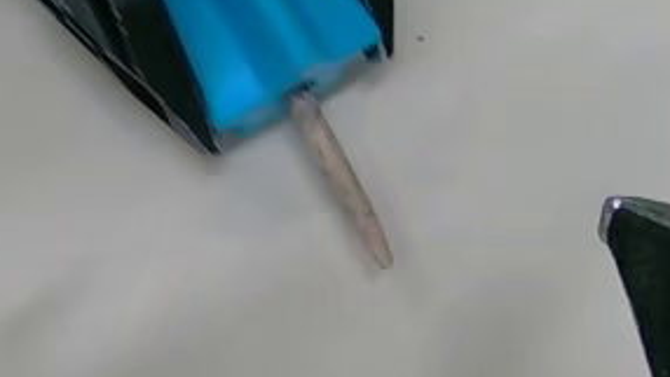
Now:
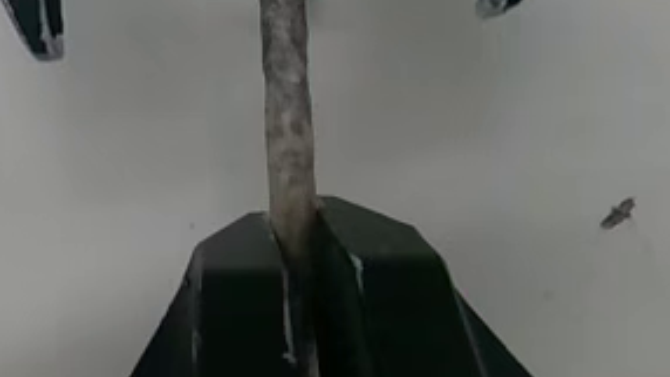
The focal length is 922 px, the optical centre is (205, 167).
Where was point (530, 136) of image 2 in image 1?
out of view
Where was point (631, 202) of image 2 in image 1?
out of view
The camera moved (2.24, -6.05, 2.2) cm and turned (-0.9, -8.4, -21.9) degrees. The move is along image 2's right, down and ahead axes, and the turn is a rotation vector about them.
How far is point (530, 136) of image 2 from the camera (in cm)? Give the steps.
In image 1: out of view, so can't triangulate
Depth by eye ≈ 15.6 cm
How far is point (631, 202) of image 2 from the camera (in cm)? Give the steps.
In image 1: out of view, so can't triangulate
Depth by eye ≈ 15.4 cm
